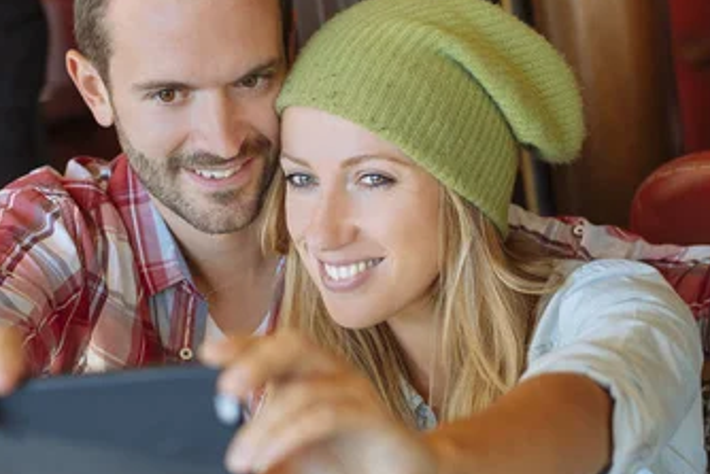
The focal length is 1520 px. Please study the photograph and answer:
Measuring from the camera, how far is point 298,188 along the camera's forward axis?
152cm

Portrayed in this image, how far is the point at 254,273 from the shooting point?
184 centimetres

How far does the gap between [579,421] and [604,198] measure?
3.60 feet

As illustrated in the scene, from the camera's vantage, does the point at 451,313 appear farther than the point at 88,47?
No

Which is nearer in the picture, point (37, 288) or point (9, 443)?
point (9, 443)

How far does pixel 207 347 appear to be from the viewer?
84 centimetres

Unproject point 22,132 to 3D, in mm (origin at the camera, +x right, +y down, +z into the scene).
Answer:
(-564, -177, 2583)

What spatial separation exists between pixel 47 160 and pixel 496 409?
6.11ft

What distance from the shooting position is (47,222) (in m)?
1.68

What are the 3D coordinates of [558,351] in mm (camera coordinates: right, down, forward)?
(157, 89, 1178)

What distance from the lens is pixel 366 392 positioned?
88cm

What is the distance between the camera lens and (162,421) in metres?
0.83

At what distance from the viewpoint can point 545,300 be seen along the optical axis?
1470 mm

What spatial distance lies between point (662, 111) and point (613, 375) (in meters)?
1.08

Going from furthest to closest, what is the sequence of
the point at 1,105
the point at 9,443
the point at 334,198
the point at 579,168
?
the point at 1,105 > the point at 579,168 > the point at 334,198 > the point at 9,443

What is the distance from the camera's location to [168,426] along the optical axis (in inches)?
32.5

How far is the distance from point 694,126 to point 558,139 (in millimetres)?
1920

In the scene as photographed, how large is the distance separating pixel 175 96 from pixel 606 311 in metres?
0.63

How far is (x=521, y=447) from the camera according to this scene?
99cm

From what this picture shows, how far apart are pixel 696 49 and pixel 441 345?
2.01 m

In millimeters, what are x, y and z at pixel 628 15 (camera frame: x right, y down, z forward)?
(372, -301, 2082)

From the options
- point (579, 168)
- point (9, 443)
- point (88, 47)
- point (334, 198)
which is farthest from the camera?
point (579, 168)

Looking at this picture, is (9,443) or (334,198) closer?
(9,443)
